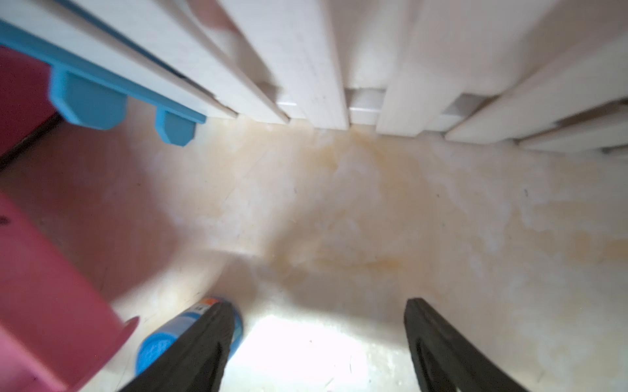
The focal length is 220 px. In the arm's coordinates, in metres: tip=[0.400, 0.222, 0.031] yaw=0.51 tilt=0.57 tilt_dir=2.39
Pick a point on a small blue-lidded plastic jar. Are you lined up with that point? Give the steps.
Small blue-lidded plastic jar: pixel (162, 338)
Going straight down, the gripper lands at: (324, 300)
Offset right in the image ≈ -0.067 m
Offset up in the image ≈ -0.009 m
Image right, in the arm's axes = (cos(yaw), sin(yaw)) = (cos(0.51), sin(0.51)) = (0.873, 0.488)
Image up, in the arm's axes = (-sin(yaw), cos(yaw)) = (-0.488, 0.873)
Move = offset right * image right + offset up * image up = -0.067 * (0.873, 0.488) + (-0.009) * (-0.488, 0.873) = (-0.054, -0.041) m
Goal = tip + move = (0.400, 0.222) + (-0.054, -0.041) = (0.346, 0.181) m
Distance to move = sqrt((-0.054)^2 + (-0.041)^2) = 0.068 m
Lined up (within 0.02 m)? 0.068 >= 0.02, so no
